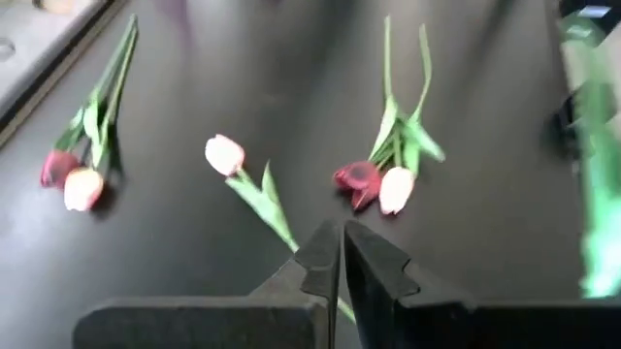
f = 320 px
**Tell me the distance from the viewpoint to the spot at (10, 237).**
Around 352 millimeters.

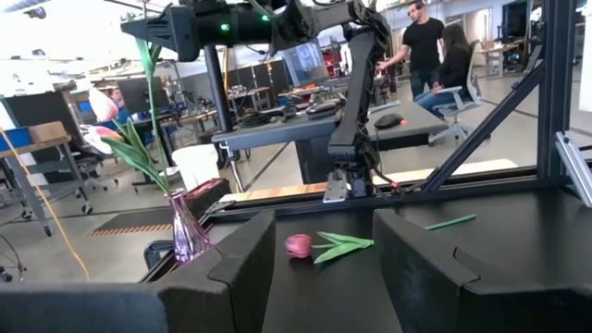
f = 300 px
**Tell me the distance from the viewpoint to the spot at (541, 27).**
Around 502 millimeters.

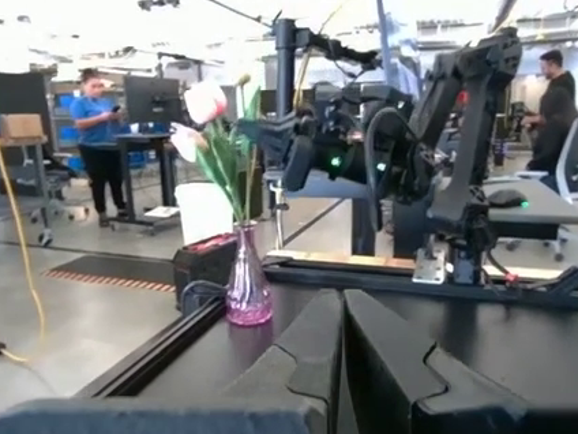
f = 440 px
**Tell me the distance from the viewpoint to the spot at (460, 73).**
Around 631 millimeters.

